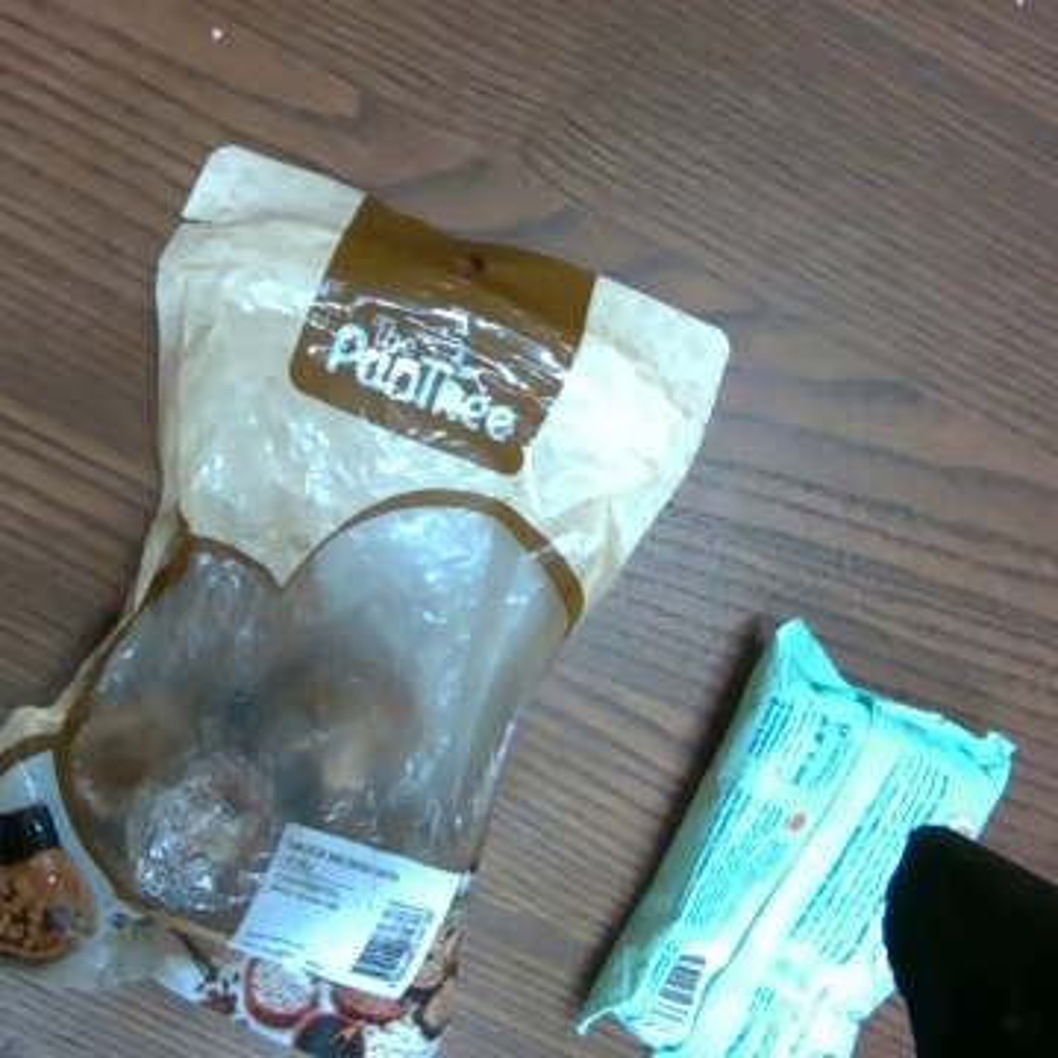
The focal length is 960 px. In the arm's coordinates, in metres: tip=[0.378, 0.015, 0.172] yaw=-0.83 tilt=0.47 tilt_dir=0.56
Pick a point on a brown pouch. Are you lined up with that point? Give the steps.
Brown pouch: at (365, 589)
Going straight down, the gripper lands at: (368, 667)
Offset right in the image ~ -0.001 m
Offset up in the image ~ 0.020 m
Image right, in the arm's axes = (cos(yaw), sin(yaw)) = (cos(-0.83), sin(-0.83)) = (0.675, -0.738)
Image up, in the arm's axes = (-sin(yaw), cos(yaw)) = (0.738, 0.675)
Move = offset right * image right + offset up * image up = -0.001 * (0.675, -0.738) + 0.020 * (0.738, 0.675) = (0.014, 0.014) m
Goal = tip + move = (0.378, 0.015) + (0.014, 0.014) = (0.392, 0.029) m
Distance to move = sqrt(0.014**2 + 0.014**2) = 0.01980 m
Lined up (within 0.02 m)? 0.01980 < 0.02, so yes
